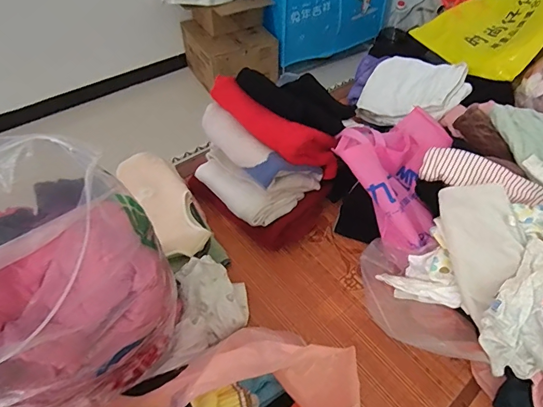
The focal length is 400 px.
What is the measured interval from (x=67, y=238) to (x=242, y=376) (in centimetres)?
27.3

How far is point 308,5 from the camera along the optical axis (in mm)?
1891

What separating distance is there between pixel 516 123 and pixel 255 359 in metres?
0.826

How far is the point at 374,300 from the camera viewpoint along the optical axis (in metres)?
0.772

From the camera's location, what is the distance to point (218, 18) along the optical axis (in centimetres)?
184.8

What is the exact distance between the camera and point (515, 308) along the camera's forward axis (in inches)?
24.55

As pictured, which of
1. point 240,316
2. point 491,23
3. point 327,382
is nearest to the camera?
point 327,382

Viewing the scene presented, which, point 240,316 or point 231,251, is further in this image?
point 231,251

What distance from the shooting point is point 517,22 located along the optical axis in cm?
114.4

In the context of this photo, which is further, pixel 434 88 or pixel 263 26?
pixel 263 26

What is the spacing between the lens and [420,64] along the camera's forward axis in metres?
1.145

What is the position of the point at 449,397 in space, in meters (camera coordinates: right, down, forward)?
(0.343, 0.375, 0.744)

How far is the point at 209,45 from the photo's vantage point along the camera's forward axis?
1.962 m

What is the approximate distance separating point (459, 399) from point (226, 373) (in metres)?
0.489

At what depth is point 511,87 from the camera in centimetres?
107.1

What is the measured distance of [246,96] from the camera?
88.1 centimetres

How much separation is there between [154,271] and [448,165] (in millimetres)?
603

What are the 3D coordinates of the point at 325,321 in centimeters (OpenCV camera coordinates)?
(11.6, 24.9, 84.8)

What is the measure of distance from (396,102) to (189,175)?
2.036ft

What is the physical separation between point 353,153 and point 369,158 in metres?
0.036

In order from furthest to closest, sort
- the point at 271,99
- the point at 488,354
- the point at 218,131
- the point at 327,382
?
the point at 271,99 → the point at 218,131 → the point at 488,354 → the point at 327,382

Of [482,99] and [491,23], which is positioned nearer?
[482,99]

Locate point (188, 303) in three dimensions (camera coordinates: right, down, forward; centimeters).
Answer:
(-16.2, 19.8, 83.6)
